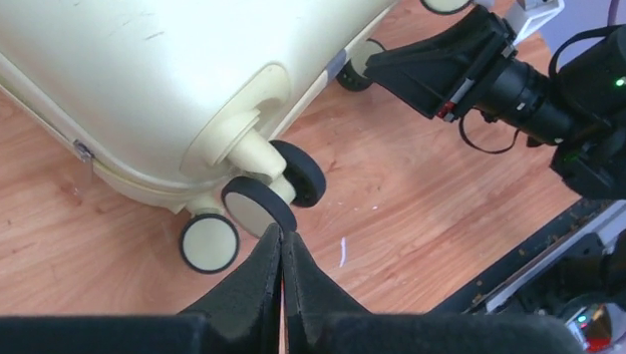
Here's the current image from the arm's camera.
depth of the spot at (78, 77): 24.0 cm
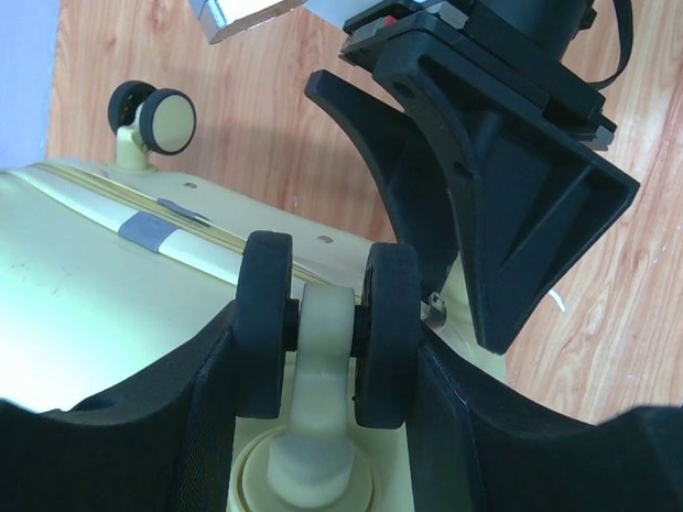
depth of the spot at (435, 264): 23.2 cm
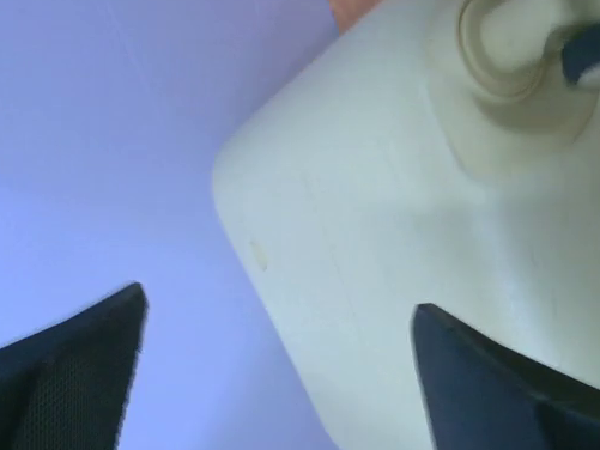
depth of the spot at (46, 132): 47.5 cm
